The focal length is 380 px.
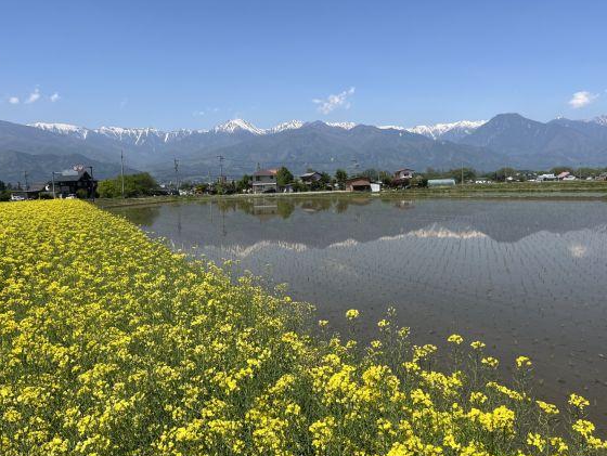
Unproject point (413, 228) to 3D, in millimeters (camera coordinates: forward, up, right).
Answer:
(38037, -19, 10823)

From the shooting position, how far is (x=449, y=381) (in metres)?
6.88

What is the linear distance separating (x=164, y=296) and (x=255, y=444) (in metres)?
7.09

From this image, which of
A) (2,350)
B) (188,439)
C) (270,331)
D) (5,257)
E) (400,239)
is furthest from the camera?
(400,239)

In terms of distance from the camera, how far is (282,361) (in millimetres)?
8978

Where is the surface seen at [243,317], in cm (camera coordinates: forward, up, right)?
(1145, -270, -180)

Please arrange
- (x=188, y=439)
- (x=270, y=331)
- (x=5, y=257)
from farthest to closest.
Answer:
(x=5, y=257) → (x=270, y=331) → (x=188, y=439)

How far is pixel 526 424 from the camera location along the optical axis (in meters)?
7.62

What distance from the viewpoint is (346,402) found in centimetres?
619

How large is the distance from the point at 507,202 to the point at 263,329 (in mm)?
67881

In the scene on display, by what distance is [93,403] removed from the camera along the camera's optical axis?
7.02 meters

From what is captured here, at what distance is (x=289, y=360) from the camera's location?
8997 mm

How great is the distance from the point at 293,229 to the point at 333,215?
15.0m

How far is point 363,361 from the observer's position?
978cm

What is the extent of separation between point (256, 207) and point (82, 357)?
64.6 meters

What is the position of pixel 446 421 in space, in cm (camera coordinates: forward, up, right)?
(579, -291, 213)

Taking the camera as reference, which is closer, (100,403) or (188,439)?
(188,439)

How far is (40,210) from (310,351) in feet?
142

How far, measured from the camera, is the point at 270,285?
1917cm

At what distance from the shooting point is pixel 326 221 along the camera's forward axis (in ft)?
151

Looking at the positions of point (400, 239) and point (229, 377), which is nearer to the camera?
point (229, 377)

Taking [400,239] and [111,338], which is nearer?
[111,338]

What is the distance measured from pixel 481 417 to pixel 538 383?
5.88 meters
